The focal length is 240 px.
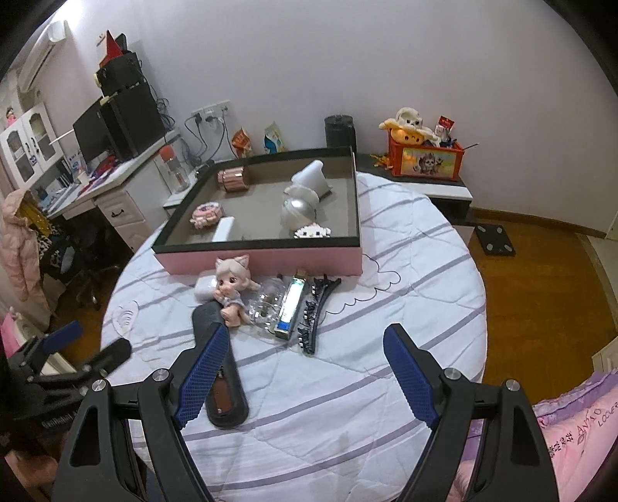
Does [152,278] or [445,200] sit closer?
[152,278]

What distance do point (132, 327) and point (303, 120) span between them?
112.7 centimetres

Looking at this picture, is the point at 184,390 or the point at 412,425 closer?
the point at 184,390

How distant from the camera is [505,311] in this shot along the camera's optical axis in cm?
84.0

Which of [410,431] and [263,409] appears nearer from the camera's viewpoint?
[410,431]

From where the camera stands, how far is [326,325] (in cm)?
24.0

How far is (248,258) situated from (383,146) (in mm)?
1101

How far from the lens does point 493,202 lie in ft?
3.720

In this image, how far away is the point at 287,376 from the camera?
8.28 inches

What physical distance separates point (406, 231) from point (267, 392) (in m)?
0.262

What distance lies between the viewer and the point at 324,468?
146mm

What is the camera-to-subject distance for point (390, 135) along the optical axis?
0.874m

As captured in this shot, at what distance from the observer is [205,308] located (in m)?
0.267

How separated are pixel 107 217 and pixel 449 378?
142.5 centimetres

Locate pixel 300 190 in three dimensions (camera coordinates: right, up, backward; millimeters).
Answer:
(-5, 101, -316)

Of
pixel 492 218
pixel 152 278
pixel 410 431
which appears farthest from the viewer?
pixel 492 218

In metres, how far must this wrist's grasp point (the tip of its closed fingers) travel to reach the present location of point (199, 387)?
0.068

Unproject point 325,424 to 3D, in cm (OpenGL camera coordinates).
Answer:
(1.9, -13.9, -17.4)

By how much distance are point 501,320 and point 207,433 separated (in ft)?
3.990

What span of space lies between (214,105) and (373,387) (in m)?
1.341

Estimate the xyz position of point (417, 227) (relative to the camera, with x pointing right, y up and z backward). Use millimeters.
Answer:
(159, 53, -304)

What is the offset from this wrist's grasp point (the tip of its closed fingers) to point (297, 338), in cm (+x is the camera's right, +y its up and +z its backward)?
(-0.8, -3.9, -10.8)

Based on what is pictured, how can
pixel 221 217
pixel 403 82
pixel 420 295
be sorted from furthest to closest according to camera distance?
pixel 403 82 > pixel 221 217 > pixel 420 295

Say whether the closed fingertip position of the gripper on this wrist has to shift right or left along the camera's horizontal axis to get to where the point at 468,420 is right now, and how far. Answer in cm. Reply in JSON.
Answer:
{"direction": "right", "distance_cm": 4.8}

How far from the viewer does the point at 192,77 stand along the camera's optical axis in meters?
0.841

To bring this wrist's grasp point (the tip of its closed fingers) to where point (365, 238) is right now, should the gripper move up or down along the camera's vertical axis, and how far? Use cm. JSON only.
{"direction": "up", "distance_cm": 7.1}

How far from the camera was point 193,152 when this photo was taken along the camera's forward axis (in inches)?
47.38
